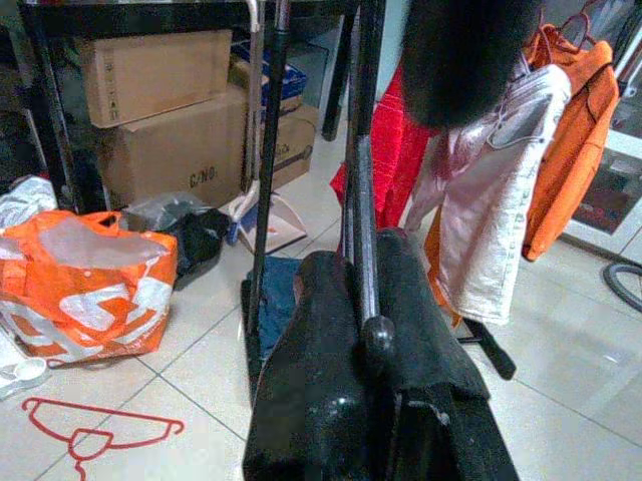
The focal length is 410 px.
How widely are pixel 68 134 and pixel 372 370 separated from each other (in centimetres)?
108.1

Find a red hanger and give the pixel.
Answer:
(91, 431)

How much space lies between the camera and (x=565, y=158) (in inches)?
27.41

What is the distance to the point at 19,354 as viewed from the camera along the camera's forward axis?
35.38 inches

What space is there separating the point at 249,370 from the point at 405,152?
2.043 ft

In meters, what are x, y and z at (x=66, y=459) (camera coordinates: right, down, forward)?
(-0.497, 0.418, 0.791)

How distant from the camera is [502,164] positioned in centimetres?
68.3

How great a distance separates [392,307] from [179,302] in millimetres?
1125

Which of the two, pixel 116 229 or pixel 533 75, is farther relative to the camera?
pixel 116 229

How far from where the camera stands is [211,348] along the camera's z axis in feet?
3.36

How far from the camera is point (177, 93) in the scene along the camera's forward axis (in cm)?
111.2

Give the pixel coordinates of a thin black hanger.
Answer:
[362,149]

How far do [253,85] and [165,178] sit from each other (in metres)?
0.38

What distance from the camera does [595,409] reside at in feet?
3.56

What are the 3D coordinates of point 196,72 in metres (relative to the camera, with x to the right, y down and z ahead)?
(-0.355, -0.482, 1.138)

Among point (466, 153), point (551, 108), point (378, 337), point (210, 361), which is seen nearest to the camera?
point (378, 337)

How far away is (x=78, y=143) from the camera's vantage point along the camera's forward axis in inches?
38.12

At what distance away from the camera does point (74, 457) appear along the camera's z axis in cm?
79.4

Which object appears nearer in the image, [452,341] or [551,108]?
[452,341]
